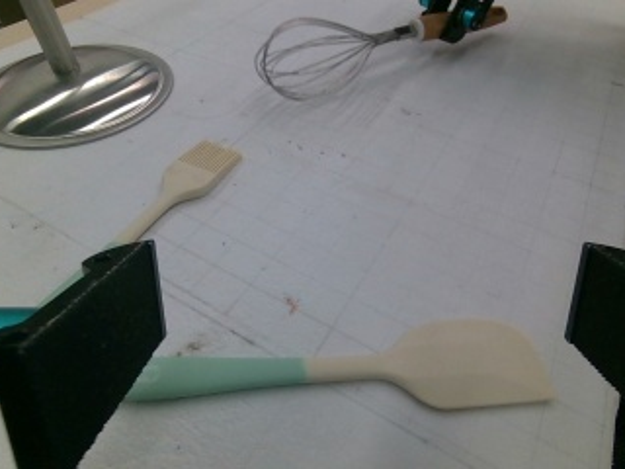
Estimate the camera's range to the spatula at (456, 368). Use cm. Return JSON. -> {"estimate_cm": 18.6}
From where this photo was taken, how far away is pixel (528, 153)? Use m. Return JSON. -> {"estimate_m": 0.292}
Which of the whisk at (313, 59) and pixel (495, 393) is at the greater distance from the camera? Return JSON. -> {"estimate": "whisk at (313, 59)"}
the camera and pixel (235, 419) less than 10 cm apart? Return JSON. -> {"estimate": false}
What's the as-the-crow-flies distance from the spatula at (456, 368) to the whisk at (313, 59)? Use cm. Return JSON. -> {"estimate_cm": 29.3}
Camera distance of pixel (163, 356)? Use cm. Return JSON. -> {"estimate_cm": 18.9}
